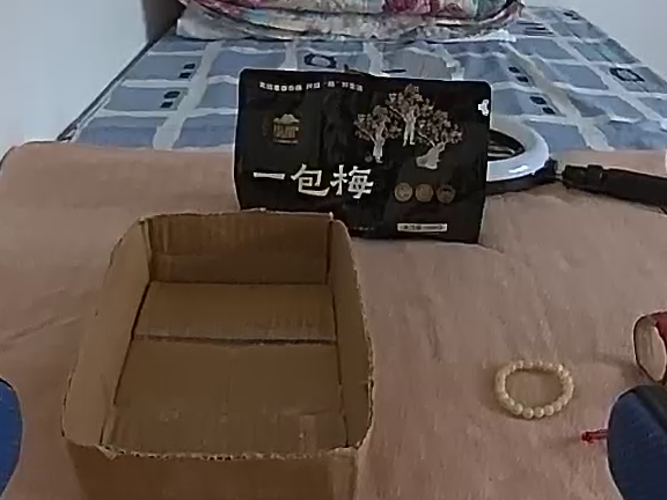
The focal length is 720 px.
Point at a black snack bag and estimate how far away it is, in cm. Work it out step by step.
Location: (383, 154)
Edge pixels: (236, 144), (486, 164)
Span in the image = sqrt((486 - 236)^2 + (164 - 144)^2) = 251 px
Real span: about 23.4 cm
Depth = focal length * real span / span in the image = 720 * 23.4 / 251 = 67.1 cm
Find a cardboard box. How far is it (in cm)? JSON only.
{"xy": [222, 379], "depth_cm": 48.2}
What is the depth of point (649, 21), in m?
1.851
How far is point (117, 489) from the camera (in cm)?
36.0
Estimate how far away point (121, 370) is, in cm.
48.3
